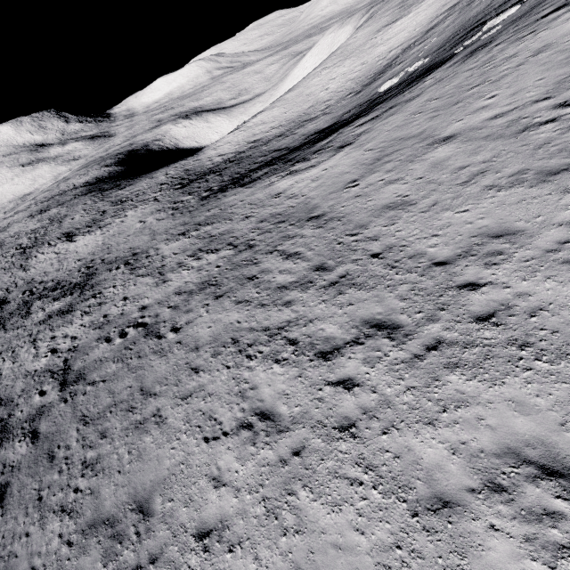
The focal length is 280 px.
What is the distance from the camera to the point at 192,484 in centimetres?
754

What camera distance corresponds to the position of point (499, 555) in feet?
14.2

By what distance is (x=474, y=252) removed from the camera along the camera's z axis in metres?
8.11

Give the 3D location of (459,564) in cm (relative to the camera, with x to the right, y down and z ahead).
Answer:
(273, 437, 446)

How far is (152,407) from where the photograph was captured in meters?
10.3

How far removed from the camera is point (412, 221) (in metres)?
10.3

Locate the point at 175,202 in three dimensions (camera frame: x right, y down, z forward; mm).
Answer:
(-13568, -10162, 35156)

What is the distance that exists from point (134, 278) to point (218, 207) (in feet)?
30.7

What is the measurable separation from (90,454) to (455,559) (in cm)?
1106

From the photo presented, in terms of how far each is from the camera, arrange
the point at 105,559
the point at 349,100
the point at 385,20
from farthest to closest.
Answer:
1. the point at 385,20
2. the point at 349,100
3. the point at 105,559

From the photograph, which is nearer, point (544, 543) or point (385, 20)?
point (544, 543)

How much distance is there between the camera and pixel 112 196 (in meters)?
54.2

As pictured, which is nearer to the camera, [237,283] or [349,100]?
[237,283]

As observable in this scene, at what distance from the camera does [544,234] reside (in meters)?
7.34

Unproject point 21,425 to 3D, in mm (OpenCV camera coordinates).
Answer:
(-11997, 6395, 12992)

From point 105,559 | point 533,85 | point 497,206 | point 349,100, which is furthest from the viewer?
point 349,100

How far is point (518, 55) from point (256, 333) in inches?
709

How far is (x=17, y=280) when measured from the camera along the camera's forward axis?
117ft

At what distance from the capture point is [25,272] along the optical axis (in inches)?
1470

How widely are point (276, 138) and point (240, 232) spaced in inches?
1154

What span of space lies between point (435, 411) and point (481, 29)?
2786 cm

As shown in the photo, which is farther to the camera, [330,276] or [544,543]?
[330,276]

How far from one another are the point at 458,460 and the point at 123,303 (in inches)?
745
